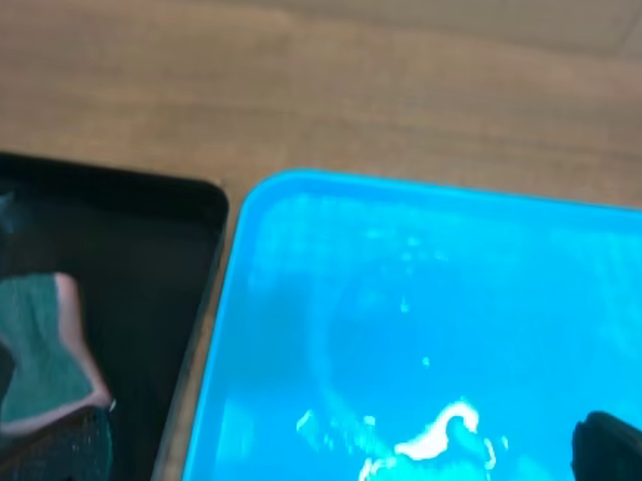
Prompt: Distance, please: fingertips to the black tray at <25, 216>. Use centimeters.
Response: 34.7 centimeters

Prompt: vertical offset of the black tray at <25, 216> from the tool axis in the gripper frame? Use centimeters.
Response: 4.9 centimeters down

